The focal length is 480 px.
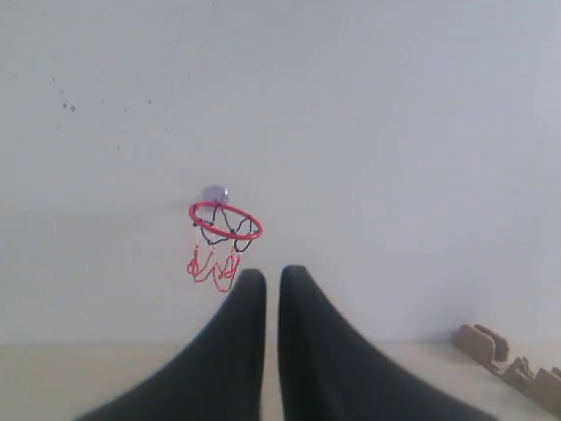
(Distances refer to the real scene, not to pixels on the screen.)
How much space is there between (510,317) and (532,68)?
0.535 meters

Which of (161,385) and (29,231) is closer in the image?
(161,385)

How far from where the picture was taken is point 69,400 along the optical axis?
57.9 centimetres

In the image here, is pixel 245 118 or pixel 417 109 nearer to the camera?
pixel 245 118

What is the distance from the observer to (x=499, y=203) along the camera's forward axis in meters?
0.976

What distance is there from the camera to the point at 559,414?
839 mm

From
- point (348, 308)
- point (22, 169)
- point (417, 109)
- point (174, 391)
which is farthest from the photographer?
point (348, 308)

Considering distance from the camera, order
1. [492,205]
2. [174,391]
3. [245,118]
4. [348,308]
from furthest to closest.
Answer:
[492,205]
[348,308]
[245,118]
[174,391]

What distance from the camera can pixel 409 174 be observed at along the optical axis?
0.856 meters

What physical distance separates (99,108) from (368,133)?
416 millimetres

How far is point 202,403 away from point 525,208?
3.551ft

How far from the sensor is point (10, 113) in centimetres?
56.7

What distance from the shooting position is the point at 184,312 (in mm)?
745

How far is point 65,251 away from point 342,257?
1.446ft

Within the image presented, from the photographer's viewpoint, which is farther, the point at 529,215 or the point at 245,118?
the point at 529,215

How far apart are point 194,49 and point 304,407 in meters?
0.620

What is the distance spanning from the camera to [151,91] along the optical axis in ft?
2.054

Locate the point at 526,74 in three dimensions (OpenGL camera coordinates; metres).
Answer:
(0.450, 0.248, -0.896)

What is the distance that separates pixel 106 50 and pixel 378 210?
50.3 cm

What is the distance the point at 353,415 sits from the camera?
5.8 cm

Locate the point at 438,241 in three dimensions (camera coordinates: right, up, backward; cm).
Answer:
(29.9, -5.9, -93.4)

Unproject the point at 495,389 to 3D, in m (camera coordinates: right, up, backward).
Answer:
(0.375, -0.312, -0.875)

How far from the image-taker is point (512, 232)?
101.8cm
